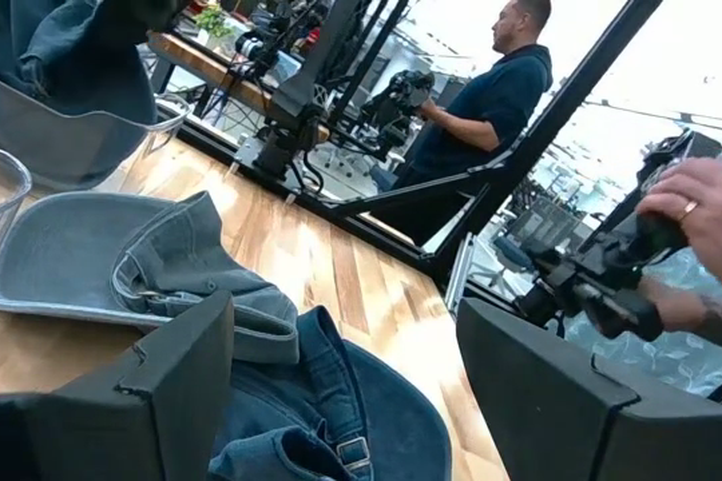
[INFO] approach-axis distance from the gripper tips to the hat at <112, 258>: 21.7 centimetres.
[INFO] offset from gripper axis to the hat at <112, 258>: Left 17.5 centimetres and down 7.0 centimetres.
